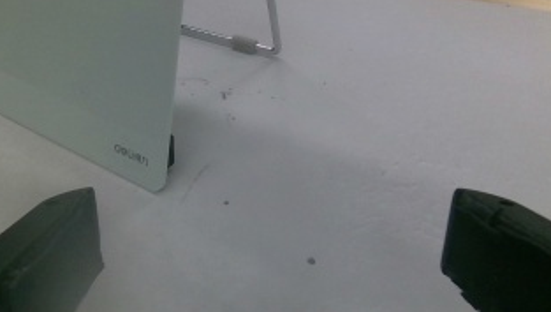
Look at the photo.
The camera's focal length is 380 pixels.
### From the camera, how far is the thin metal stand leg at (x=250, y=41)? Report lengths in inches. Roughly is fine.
11 in

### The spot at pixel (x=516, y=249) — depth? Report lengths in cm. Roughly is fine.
7 cm

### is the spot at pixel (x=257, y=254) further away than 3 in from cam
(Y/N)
Y

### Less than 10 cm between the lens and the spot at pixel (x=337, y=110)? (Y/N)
N

